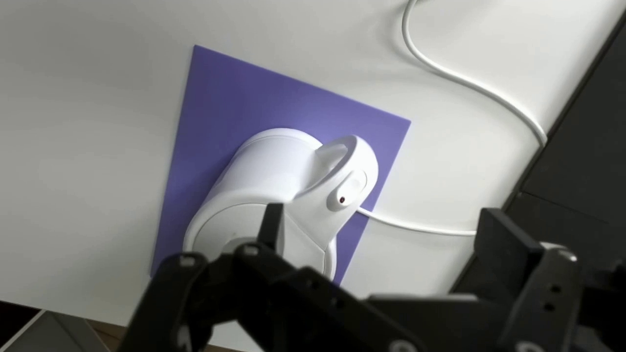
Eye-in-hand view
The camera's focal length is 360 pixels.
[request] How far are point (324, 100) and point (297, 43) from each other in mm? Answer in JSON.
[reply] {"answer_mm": 67}
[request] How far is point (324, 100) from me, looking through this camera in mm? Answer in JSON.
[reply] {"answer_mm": 409}
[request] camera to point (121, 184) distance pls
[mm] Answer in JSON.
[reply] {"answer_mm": 461}
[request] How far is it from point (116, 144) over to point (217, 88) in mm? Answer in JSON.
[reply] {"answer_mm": 150}
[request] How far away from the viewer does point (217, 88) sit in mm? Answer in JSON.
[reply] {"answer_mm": 409}
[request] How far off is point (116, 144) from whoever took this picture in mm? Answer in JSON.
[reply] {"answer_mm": 441}
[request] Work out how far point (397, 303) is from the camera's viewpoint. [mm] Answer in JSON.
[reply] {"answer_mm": 95}
